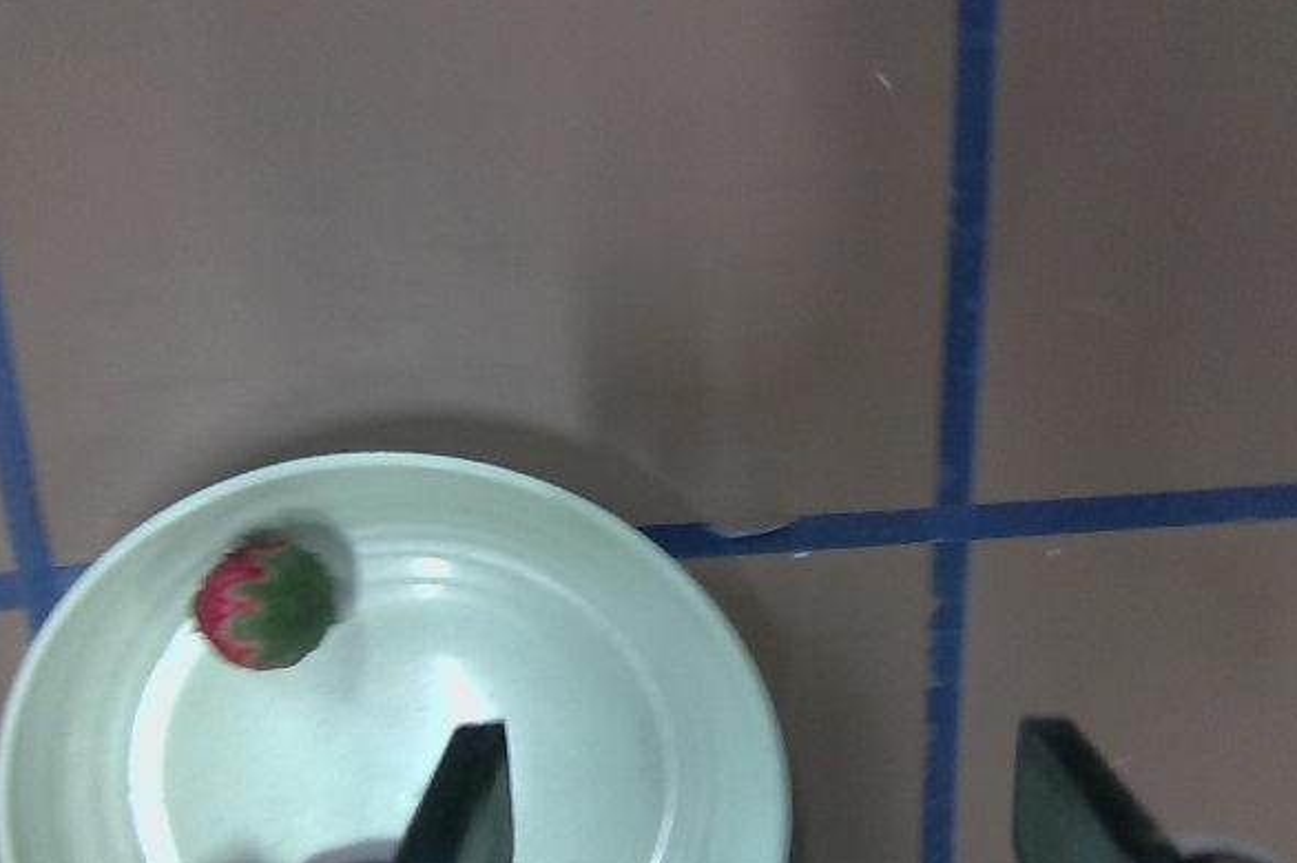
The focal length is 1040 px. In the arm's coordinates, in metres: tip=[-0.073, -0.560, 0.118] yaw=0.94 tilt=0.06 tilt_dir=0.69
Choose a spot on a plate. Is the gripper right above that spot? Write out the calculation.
Plate: at (167, 773)
Spot straight below the gripper: (715, 566)
Error right in the image ≈ -0.145 m
Error up in the image ≈ -0.051 m
Image right, in the arm's axes = (cos(yaw), sin(yaw)) = (cos(0.94), sin(0.94)) = (0.590, 0.808)
Image up, in the arm's axes = (-sin(yaw), cos(yaw)) = (-0.808, 0.590)
Move = error right · image right + error up · image up = -0.145 · (0.590, 0.808) + (-0.051) · (-0.808, 0.590) = (-0.044, -0.147) m
Goal = tip + move = (-0.073, -0.560) + (-0.044, -0.147) = (-0.117, -0.707) m
Distance to move = √((-0.044)² + (-0.147)²) = 0.153 m
Lined up (within 0.02 m)? 0.153 ≥ 0.02, so no
